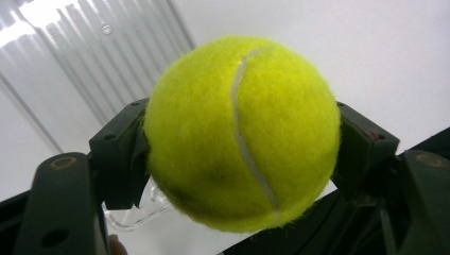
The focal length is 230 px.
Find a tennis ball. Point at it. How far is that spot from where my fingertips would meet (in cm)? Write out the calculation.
Where the fingertips would meet: at (235, 117), depth ≈ 10.8 cm
Tennis ball: at (241, 122), depth ≈ 6.4 cm
Forward = object depth - fingertip depth = 6.4 - 10.8 = -4.4 cm
Right of the fingertips ≈ 0.0 cm
Down from the fingertips ≈ 0.3 cm
Distance = sqrt(forward^2 + right^2 + down^2) = sqrt((-4.4)^2 + 0.0^2 + 0.3^2) = 4.4 cm
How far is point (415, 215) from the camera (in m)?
0.058
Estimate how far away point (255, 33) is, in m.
0.206
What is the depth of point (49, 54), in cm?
17.8
